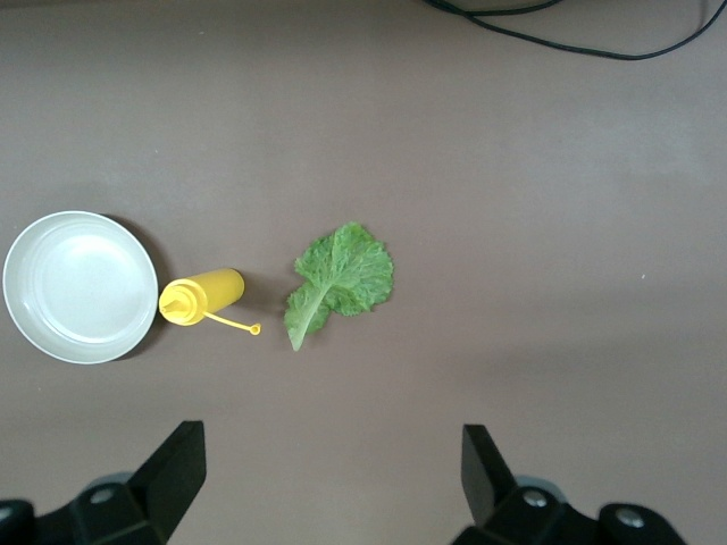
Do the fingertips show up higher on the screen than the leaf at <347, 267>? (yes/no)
no
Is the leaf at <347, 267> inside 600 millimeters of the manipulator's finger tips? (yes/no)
yes
